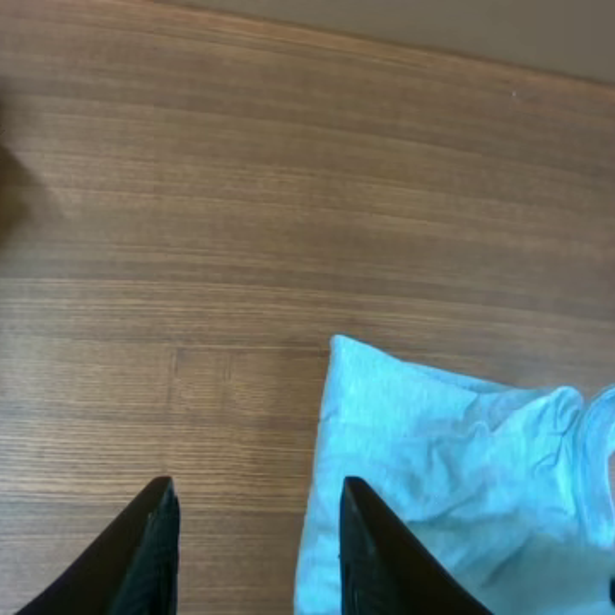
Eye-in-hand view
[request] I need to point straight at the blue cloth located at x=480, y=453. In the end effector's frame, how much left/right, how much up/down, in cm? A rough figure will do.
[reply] right by 13, down by 16
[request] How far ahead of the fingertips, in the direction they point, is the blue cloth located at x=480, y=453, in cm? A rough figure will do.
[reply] 20
